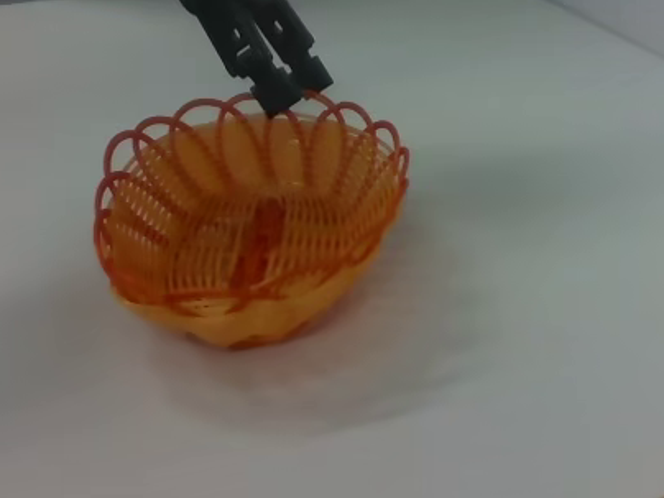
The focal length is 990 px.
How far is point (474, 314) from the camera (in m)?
0.411
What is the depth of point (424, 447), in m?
0.341
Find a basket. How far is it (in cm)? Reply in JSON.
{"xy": [239, 222], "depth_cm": 44.7}
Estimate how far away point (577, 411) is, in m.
0.359
